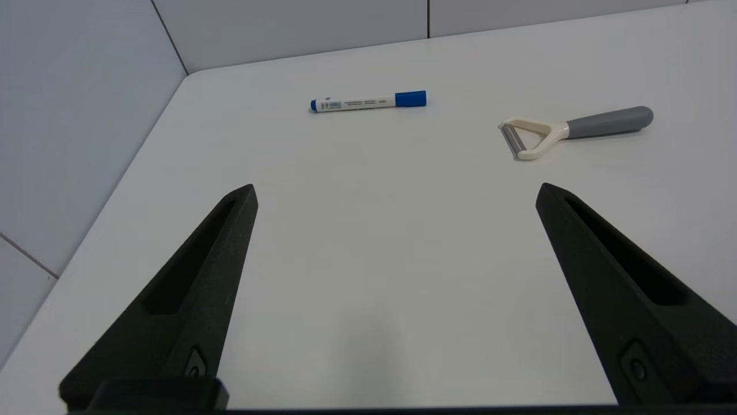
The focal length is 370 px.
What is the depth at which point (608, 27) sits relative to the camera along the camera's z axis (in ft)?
1.826

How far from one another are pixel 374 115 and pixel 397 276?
240 millimetres

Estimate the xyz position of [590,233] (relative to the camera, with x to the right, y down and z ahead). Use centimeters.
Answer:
(5.6, 0.5, 9.5)

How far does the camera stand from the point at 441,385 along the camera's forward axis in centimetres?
23.7

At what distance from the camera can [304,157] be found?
418 millimetres

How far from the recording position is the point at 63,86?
14.55 inches

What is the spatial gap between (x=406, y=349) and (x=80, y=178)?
1.206 feet

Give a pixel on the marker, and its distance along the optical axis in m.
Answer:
(368, 101), 0.465 m

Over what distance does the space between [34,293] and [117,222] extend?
92 mm

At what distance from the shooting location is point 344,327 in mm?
272

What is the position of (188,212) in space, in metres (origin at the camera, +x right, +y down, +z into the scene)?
(-0.190, 0.000, 0.379)

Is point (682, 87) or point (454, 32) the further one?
point (454, 32)

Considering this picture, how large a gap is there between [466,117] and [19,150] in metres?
0.435

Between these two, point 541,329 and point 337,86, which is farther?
point 337,86

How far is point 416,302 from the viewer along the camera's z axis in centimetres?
28.0

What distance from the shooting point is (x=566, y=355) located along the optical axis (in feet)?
0.789

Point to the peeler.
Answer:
(576, 130)

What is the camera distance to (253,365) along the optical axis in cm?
26.0

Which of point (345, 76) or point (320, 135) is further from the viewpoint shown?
point (345, 76)
